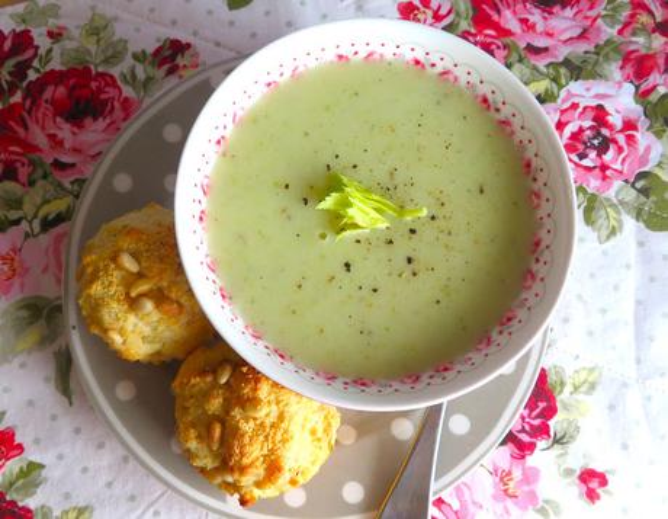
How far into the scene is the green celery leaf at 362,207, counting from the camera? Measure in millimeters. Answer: 430 mm
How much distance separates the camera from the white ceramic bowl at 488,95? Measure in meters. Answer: 0.454 m
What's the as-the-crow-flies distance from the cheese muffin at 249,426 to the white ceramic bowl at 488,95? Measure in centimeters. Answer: 15.9 cm
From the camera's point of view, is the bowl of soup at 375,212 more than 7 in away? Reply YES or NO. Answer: YES
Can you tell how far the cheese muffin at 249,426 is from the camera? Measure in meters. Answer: 0.445 m
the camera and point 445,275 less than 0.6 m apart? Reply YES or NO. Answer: YES
